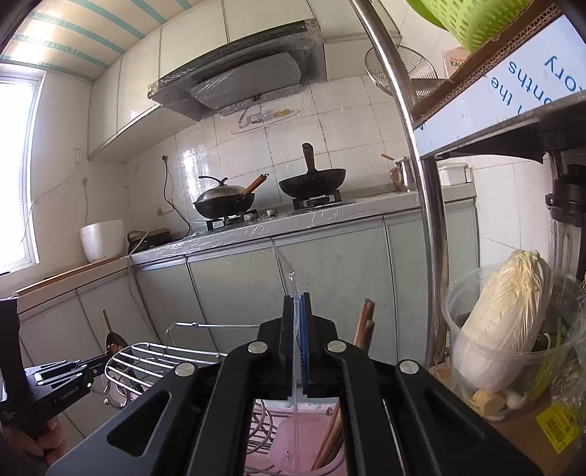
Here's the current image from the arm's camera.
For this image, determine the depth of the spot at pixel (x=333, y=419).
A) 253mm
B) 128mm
B
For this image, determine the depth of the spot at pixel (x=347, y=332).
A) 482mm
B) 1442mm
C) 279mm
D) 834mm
D
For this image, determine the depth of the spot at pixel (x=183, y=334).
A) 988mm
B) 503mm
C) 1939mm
A
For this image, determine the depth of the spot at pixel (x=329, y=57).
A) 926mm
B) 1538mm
A
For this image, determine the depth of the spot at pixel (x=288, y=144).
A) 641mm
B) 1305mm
B
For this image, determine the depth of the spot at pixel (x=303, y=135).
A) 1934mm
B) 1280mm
B
